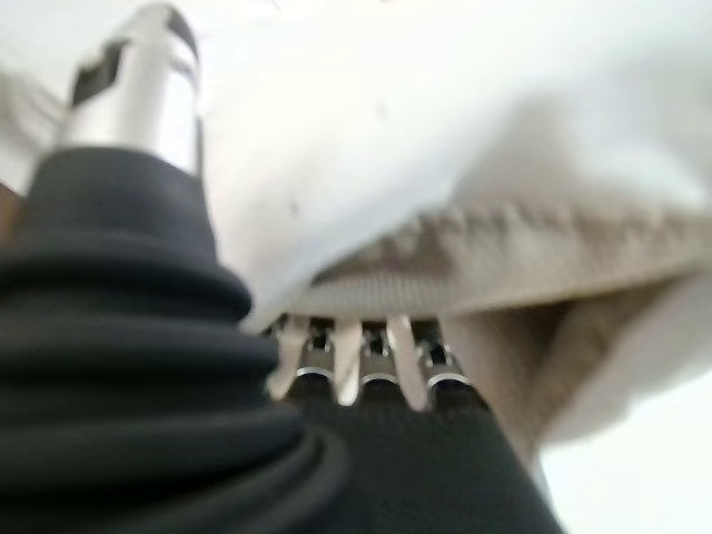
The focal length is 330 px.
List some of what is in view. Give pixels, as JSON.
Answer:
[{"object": "pillow", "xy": [445, 110]}]

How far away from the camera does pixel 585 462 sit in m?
0.293
